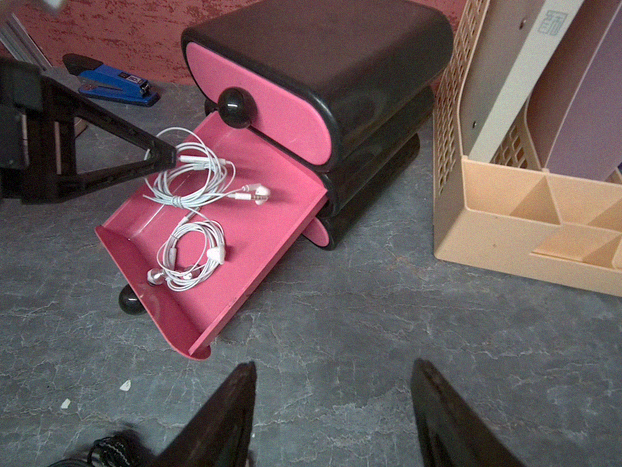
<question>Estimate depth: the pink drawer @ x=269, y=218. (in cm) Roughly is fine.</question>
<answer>27 centimetres from the camera.</answer>
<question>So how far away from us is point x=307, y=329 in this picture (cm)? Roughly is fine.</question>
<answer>27 centimetres.</answer>
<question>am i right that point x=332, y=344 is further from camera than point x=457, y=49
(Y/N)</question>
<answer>N.</answer>
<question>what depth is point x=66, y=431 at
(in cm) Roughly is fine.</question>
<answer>I'd estimate 24 centimetres.</answer>
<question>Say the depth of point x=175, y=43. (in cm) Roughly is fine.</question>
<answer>Maybe 52 centimetres.</answer>
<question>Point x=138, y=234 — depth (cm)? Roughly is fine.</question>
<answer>31 centimetres or so.</answer>
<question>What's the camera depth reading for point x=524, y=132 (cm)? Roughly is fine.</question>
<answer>Somewhere near 29 centimetres.</answer>
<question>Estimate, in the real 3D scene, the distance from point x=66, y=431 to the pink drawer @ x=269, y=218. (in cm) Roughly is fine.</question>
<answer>Around 24 centimetres, point to point.</answer>
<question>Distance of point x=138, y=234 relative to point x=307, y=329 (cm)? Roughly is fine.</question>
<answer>The distance is about 21 centimetres.</answer>
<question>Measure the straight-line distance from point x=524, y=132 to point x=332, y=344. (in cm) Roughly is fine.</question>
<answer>Straight line: 32 centimetres.</answer>
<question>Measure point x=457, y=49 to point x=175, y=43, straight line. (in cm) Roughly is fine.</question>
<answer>Straight line: 51 centimetres.</answer>
